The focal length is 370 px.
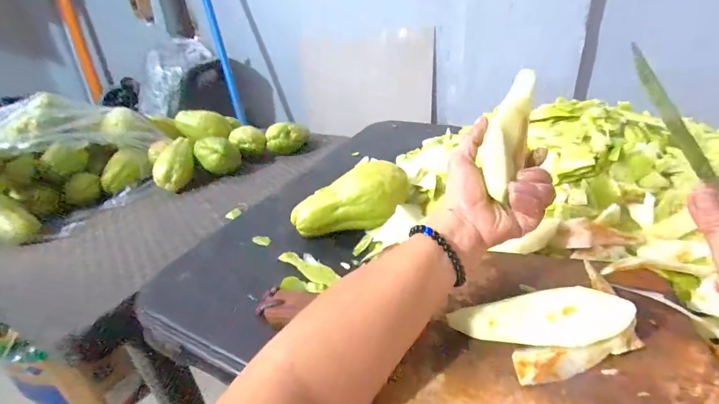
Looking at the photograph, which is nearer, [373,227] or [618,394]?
[618,394]

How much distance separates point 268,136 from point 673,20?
1474 millimetres

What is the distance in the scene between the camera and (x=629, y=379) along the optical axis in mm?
296

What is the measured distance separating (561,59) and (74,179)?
1.488 m

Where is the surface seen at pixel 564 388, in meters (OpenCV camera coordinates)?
(0.158, 0.144, 0.293)

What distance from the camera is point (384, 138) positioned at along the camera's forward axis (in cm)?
92.2

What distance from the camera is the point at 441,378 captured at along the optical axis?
0.307 metres

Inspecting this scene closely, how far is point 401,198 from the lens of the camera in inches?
21.12

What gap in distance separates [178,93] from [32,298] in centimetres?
101.5

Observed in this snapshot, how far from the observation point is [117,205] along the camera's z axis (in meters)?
0.738

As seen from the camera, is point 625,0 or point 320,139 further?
point 625,0

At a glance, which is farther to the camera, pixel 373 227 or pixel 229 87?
pixel 229 87

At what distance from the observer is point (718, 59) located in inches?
51.08

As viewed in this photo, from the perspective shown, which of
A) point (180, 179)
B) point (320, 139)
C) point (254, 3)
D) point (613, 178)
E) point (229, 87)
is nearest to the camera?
point (613, 178)

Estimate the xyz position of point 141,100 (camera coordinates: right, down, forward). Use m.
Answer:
(-1.070, -0.498, 1.801)

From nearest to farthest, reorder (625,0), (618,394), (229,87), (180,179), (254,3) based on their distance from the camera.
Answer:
(618,394)
(180,179)
(625,0)
(229,87)
(254,3)

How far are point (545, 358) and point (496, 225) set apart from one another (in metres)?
0.116

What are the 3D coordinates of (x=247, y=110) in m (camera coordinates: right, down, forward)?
(-0.573, -0.465, 1.889)

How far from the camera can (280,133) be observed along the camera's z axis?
858mm

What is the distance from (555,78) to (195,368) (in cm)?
141.5

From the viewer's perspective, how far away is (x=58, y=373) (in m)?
1.031

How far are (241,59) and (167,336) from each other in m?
1.687

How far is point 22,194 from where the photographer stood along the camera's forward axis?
2.366 feet
